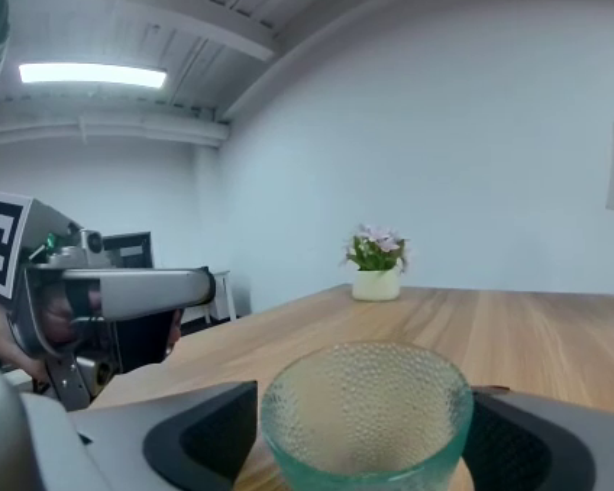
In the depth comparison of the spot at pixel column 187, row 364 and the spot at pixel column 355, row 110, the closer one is the spot at pixel column 187, row 364.
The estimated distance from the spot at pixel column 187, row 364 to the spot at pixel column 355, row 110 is 1.35 meters.
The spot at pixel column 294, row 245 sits 1.65 meters from the camera.
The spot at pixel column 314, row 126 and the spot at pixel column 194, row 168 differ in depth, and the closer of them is the spot at pixel column 314, row 126.
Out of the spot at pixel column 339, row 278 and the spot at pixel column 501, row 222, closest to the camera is the spot at pixel column 501, row 222.
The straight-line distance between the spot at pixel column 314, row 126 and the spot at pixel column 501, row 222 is 1.21 meters.
